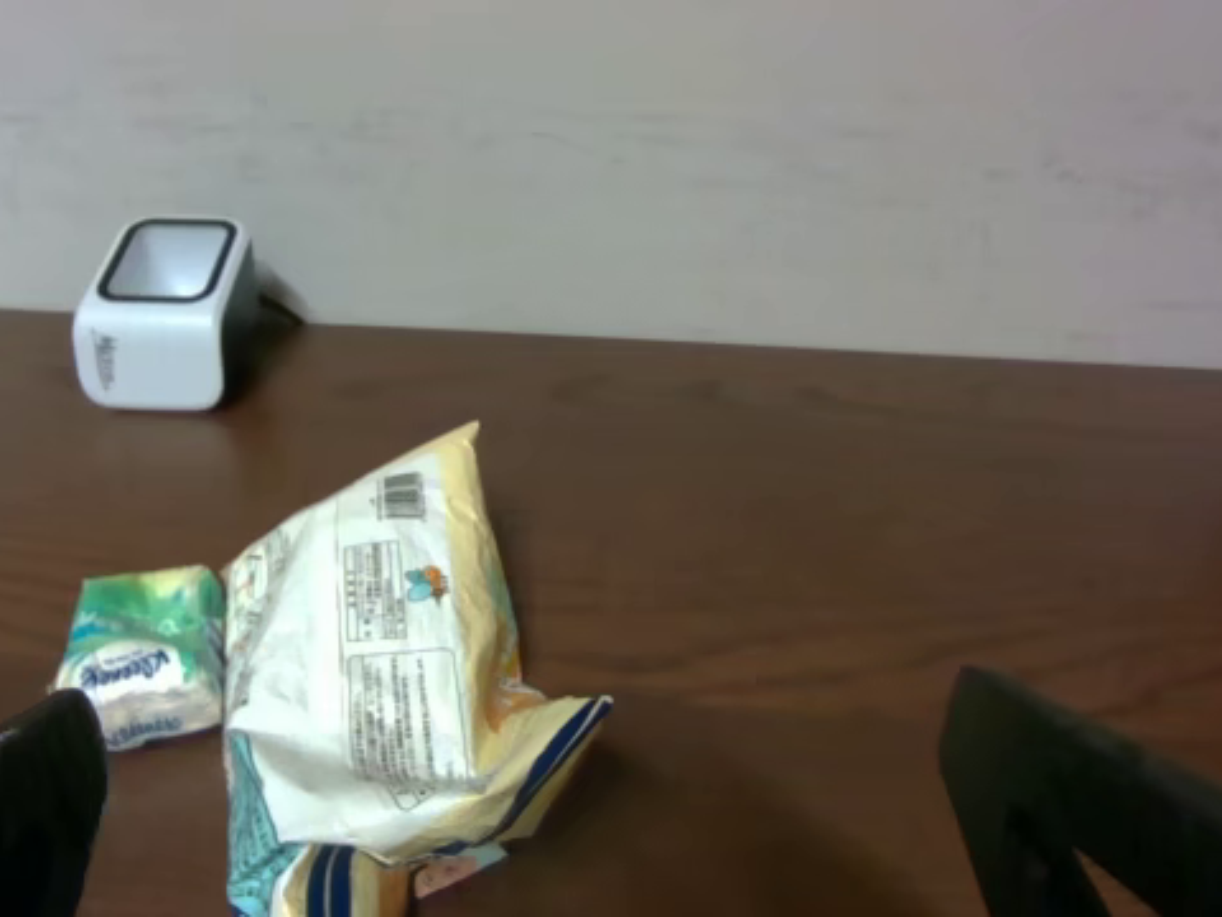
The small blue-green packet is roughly 5.1 cm across.
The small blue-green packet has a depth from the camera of 27.6 cm.
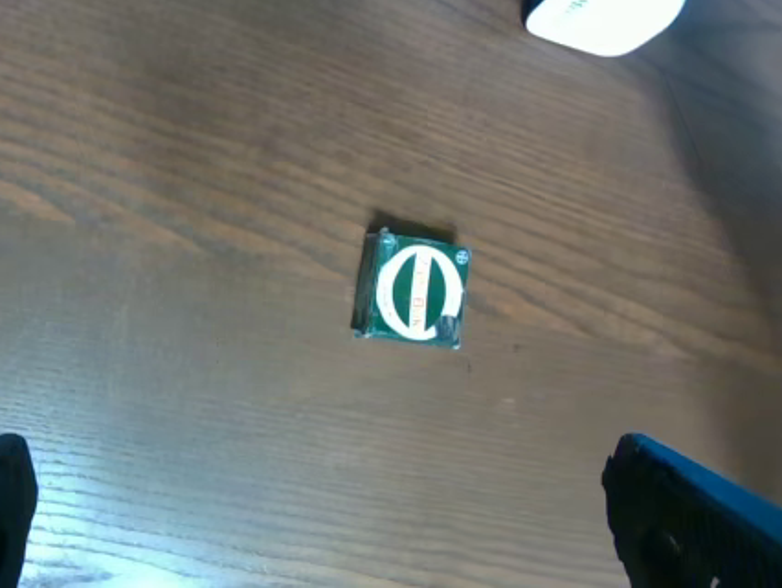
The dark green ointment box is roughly 6.6 cm across.
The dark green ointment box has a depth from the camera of 36.0 cm.
